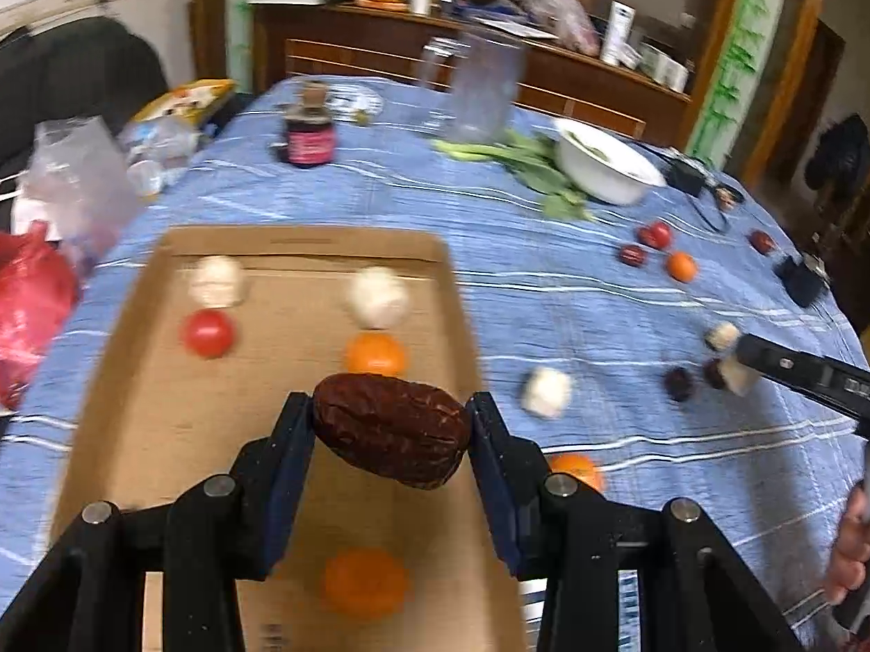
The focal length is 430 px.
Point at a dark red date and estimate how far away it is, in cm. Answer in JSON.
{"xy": [401, 430], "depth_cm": 10.3}
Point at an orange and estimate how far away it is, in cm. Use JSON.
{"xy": [363, 581], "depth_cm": 14.5}
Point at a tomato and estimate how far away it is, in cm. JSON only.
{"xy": [209, 330], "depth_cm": 23.0}
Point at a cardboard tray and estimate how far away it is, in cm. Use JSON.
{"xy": [167, 418], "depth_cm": 21.0}
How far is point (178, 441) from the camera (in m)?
0.202
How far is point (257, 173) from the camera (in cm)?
38.7
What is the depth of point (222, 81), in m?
1.091
